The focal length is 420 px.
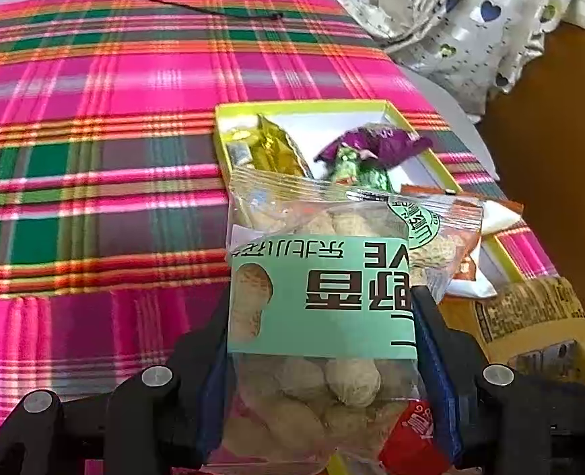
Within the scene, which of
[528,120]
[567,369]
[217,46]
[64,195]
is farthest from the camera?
[528,120]

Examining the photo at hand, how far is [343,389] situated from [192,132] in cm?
27.0

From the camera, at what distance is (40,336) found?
193 mm

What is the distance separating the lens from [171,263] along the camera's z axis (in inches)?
9.44

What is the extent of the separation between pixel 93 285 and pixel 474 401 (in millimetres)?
210

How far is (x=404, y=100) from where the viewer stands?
412 millimetres

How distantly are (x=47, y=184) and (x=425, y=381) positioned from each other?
0.896ft

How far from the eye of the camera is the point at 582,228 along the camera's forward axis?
81.7 centimetres

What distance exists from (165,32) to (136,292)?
1.100 feet

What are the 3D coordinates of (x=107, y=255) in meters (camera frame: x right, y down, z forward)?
(-0.112, 0.013, 0.234)

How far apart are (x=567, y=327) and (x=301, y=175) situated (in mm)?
184

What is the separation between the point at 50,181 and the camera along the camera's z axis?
25.8 cm

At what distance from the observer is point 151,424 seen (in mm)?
69

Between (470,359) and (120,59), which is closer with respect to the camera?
(470,359)

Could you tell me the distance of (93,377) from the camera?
0.188 m

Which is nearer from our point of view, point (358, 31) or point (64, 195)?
point (64, 195)

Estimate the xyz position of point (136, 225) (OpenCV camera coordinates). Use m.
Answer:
(-0.099, -0.006, 0.252)

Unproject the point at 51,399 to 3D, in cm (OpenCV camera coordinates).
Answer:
(-5.2, 3.6, 7.3)

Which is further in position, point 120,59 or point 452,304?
point 120,59

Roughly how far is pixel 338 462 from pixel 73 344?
14.6 centimetres

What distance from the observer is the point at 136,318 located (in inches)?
8.42

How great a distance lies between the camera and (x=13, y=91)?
0.309 metres

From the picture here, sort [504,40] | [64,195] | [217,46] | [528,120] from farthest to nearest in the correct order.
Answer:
[528,120], [504,40], [217,46], [64,195]
